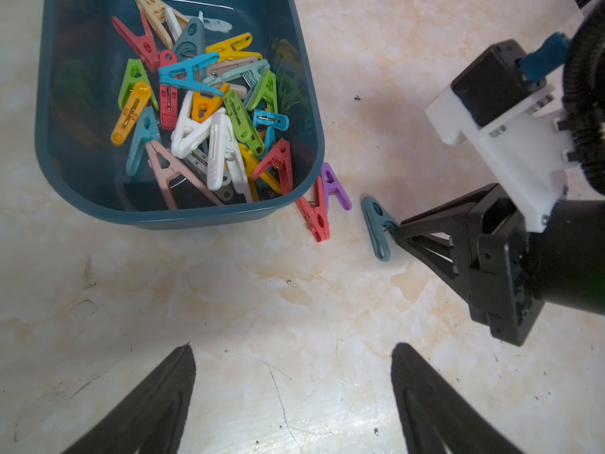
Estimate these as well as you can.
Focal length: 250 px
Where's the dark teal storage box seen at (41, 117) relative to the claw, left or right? left
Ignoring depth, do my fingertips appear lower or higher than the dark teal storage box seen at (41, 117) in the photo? lower
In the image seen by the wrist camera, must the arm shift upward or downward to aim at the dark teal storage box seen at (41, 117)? up
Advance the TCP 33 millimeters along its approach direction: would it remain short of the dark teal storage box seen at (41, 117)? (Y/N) Y
